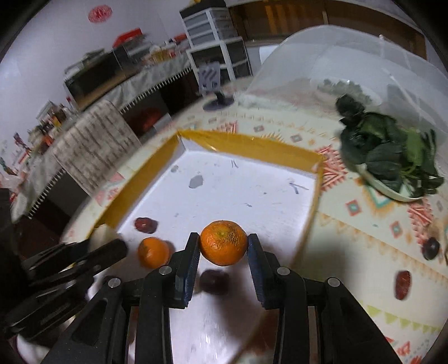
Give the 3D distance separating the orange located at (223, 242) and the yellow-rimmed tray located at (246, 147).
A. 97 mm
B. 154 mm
B.
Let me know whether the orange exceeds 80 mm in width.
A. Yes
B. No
B.
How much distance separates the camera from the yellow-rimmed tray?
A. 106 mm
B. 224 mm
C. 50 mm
B.
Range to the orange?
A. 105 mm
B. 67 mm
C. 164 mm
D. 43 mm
A.
